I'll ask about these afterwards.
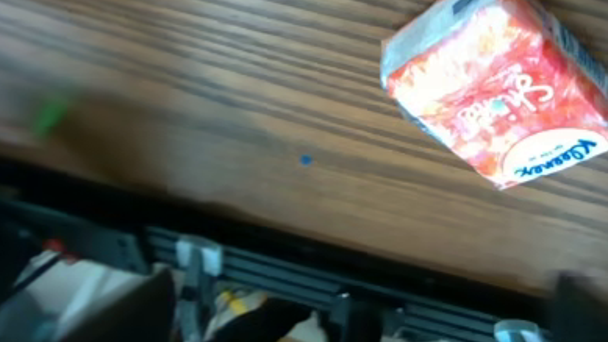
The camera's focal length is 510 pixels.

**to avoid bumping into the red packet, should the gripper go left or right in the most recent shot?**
left

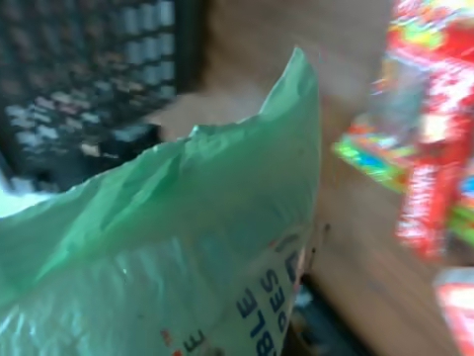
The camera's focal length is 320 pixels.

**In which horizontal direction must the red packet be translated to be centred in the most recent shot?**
left

